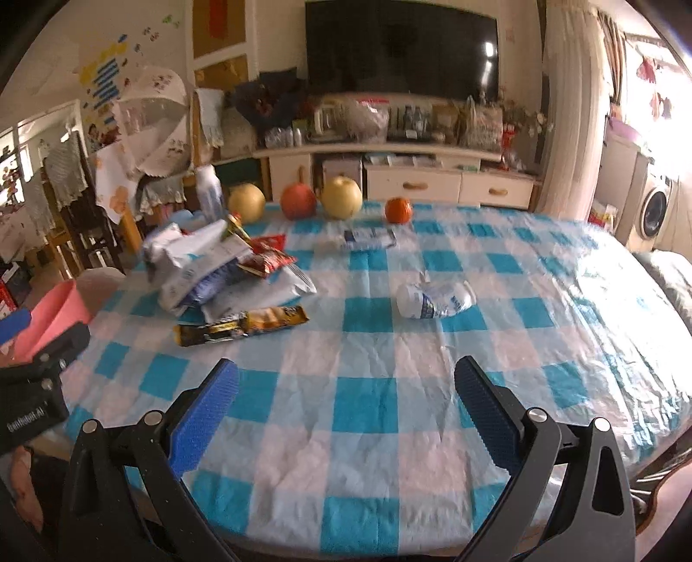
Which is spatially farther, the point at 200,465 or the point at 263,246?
the point at 263,246

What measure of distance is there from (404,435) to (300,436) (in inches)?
3.36

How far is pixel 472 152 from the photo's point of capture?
1275mm

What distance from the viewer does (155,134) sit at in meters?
1.031

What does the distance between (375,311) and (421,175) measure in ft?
4.262

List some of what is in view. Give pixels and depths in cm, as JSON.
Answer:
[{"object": "desk", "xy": [372, 437], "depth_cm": 19.1}]

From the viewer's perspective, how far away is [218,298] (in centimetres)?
30.8

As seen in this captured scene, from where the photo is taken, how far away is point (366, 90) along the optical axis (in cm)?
129.2

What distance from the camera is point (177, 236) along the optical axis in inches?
11.19

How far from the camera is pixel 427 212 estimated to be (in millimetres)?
524

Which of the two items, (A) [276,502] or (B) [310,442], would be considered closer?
(A) [276,502]

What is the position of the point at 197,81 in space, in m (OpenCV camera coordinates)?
(-1.027, -1.402, 1.189)

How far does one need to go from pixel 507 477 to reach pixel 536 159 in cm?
204.2

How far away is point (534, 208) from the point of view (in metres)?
1.421

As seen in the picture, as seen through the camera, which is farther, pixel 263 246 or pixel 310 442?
pixel 263 246

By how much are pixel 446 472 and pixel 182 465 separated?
7.42 inches

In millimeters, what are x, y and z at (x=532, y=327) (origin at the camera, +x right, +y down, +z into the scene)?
(227, 50, 268)

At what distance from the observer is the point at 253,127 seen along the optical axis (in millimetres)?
1333
